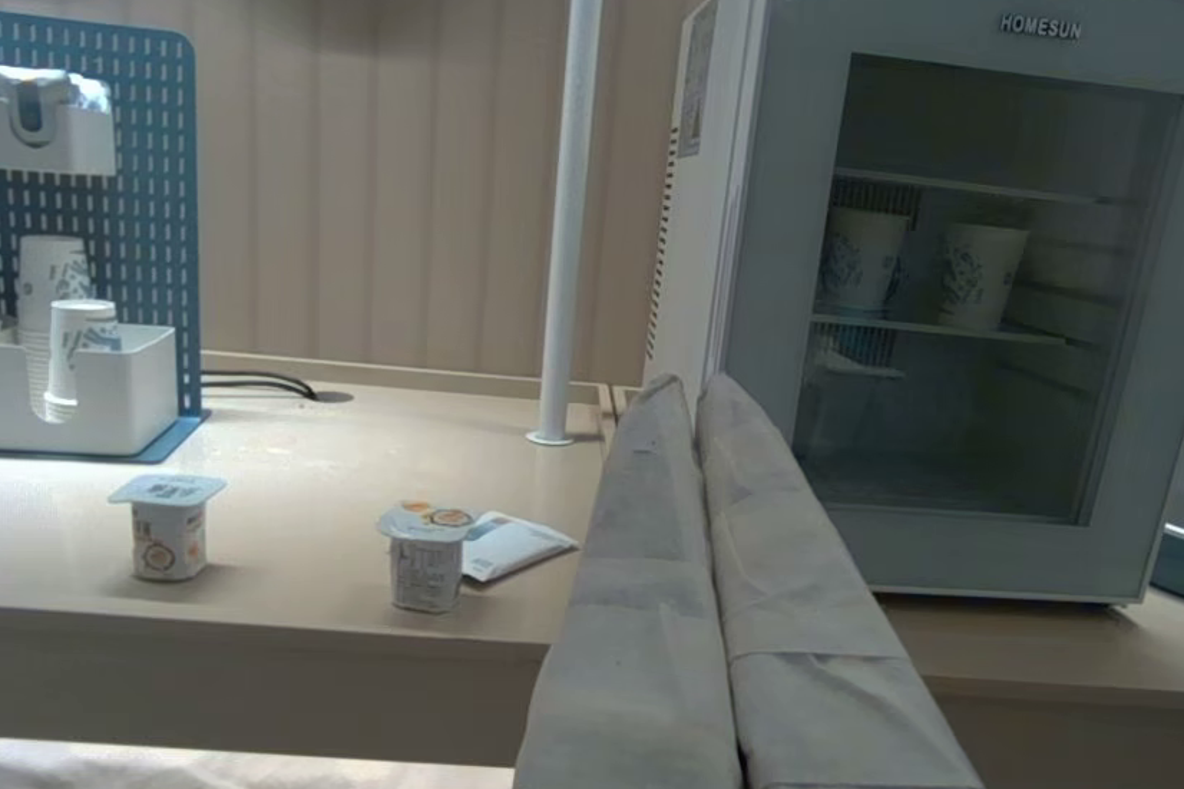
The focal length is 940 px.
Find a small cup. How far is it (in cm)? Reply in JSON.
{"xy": [422, 525], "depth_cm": 64.6}
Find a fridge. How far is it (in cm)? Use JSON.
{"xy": [926, 357], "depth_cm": 93.8}
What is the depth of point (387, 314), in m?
1.252
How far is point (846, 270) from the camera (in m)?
0.867
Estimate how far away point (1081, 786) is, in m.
0.688
